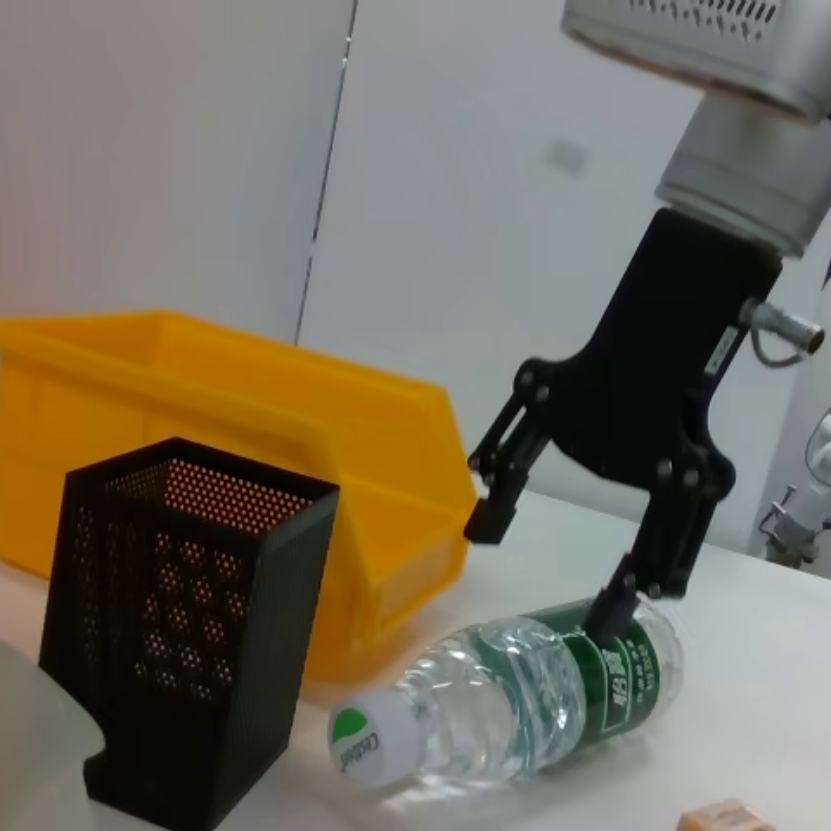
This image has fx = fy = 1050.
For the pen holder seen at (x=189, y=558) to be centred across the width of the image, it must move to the right.
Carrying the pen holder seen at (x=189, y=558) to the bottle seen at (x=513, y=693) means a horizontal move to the right in the frame.
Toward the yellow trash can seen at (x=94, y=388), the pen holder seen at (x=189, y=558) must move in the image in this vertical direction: up.
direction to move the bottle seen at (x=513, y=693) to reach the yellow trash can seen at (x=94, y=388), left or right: left
